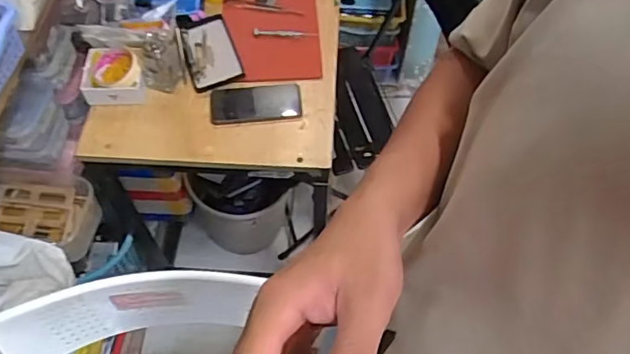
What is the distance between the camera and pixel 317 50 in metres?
1.033

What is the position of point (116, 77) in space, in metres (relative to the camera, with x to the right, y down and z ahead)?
(-0.362, -0.182, 0.977)

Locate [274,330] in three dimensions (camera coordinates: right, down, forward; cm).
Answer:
(-2.1, 7.9, 27.1)

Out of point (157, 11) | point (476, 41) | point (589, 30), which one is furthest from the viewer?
point (157, 11)

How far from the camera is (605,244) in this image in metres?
0.241

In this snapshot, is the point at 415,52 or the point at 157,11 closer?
the point at 157,11

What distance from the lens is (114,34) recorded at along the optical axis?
0.950m

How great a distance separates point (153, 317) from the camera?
79.7cm

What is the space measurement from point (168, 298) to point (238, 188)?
0.553 meters

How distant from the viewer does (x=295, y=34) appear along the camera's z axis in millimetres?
1048

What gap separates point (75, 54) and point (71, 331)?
545mm

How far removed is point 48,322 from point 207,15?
0.636 m

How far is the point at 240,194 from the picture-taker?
1305 millimetres

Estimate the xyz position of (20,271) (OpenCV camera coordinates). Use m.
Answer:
(-0.482, 0.155, 0.875)

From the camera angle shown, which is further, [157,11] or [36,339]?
[157,11]

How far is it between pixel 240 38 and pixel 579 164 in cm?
87.0

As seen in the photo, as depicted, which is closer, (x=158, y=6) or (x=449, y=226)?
(x=449, y=226)

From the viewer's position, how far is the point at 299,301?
0.913 feet

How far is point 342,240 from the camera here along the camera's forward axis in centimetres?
30.3

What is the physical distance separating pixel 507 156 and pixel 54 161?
93.9 cm

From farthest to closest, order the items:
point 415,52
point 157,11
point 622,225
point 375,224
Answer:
point 415,52 > point 157,11 > point 375,224 > point 622,225

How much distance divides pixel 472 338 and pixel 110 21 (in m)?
0.930

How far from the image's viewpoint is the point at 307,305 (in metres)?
0.280
